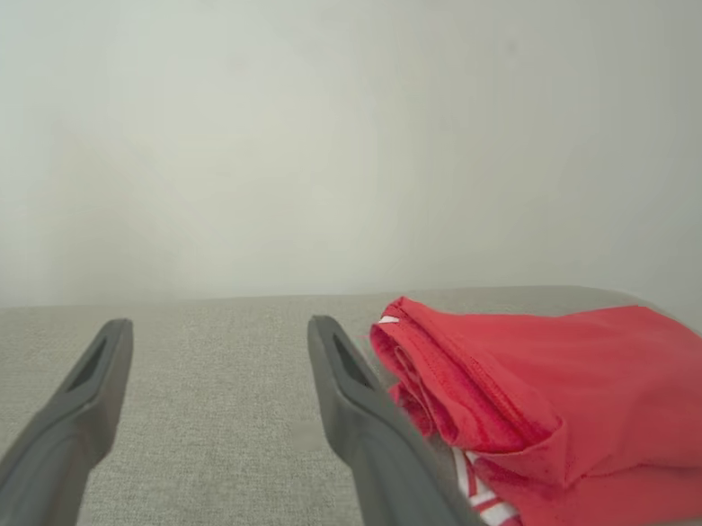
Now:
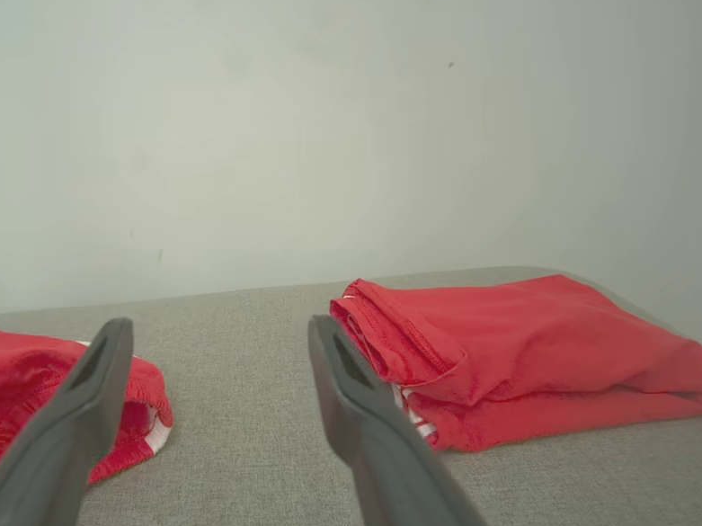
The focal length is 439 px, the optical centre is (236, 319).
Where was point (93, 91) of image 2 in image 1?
[106, 70]
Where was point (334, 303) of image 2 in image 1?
[377, 328]
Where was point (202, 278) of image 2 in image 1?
[217, 281]
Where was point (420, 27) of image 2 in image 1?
[479, 10]
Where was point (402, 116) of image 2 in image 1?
[451, 111]
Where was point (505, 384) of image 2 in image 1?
[606, 458]
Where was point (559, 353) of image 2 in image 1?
[672, 419]
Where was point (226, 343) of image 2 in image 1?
[245, 370]
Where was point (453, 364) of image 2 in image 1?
[547, 433]
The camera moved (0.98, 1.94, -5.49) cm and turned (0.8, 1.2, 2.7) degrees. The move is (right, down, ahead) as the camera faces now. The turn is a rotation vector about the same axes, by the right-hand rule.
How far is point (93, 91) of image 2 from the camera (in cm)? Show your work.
Same point in image 1: (106, 70)
Lens distortion: small
Corrected for the turn = (106, 70) rotated by (-0.8, -1.2, -2.7) degrees = (86, 83)
Shift in y = 83 − 91 = -8 px, too small to triangulate
Depth ≈ 52.7 cm
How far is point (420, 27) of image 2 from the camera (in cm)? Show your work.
Same point in image 1: (479, 10)
Lens distortion: too large to triangulate
Depth ≈ 48.8 cm
